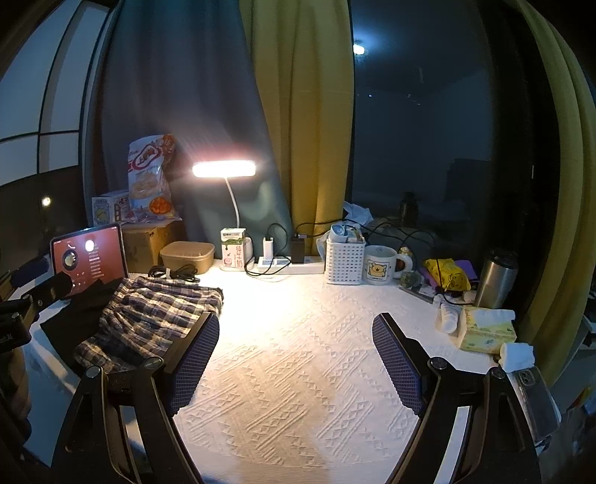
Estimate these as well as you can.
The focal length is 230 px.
(1) Is the spot at pixel (331, 436) located more distant from the camera compared to the spot at pixel (281, 138)? Return JSON.
Solution: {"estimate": false}
(2) Estimate the distance from the camera to the spot at pixel (403, 366). Report lengths in meters. Return JSON.
Solution: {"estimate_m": 0.075}
(3) Find the distance between the spot at pixel (285, 211) and the camera. Report lengths in meters. Return JSON.
Solution: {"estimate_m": 0.613}
(4) The spot at pixel (190, 409) and the spot at pixel (155, 126): which is further from the camera? Return JSON.
Solution: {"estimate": "spot at pixel (155, 126)"}
(5) What is the direct line distance between the spot at pixel (285, 211) and the spot at pixel (155, 126) (meters)? Return JSON.
Solution: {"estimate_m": 0.538}
(6) Between the spot at pixel (403, 366) and the spot at pixel (190, 409), what's the distance (meters)? Return JSON.
Solution: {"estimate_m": 0.315}
(7) What is the depth value of the spot at pixel (278, 347) (meters)? Return JSON.
Solution: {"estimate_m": 0.387}
